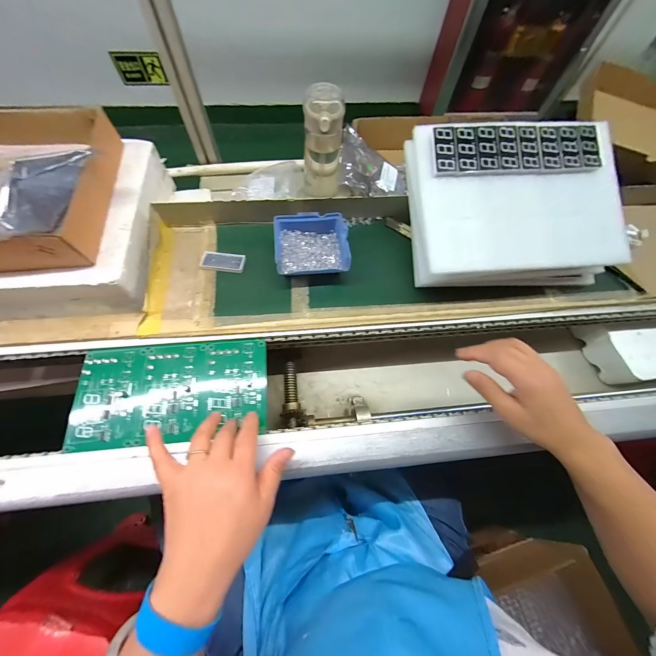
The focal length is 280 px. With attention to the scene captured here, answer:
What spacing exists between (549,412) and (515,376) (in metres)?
0.043

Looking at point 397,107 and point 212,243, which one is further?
point 397,107

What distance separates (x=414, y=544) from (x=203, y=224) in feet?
1.870

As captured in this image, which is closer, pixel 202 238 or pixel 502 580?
pixel 202 238

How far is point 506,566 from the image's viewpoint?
716mm

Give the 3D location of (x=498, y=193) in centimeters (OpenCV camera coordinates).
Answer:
(23.4, -18.4, 38.7)

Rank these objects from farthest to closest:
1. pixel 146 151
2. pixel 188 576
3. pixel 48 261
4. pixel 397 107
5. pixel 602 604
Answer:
pixel 397 107 > pixel 602 604 > pixel 146 151 > pixel 48 261 > pixel 188 576

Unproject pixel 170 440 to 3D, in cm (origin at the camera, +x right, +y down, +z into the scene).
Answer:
(-18.5, 13.2, 33.2)

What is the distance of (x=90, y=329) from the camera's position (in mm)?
371

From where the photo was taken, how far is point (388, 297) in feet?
1.796

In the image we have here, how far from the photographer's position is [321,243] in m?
0.439

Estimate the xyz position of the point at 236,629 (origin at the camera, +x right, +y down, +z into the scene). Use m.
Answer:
(-0.129, 0.424, 0.398)

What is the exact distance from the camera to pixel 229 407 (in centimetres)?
35.0

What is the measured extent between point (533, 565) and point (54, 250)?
113.9 cm

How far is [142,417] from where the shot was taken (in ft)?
1.113

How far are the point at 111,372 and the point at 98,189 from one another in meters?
0.253

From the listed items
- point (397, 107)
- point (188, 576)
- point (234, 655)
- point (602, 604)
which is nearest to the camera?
point (188, 576)

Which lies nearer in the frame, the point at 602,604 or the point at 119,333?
the point at 119,333

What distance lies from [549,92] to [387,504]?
2.735 metres

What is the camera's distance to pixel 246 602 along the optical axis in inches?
15.97

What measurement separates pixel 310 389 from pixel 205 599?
289 mm

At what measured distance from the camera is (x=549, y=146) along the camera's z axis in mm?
387

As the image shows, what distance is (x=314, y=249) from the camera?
1.412 ft
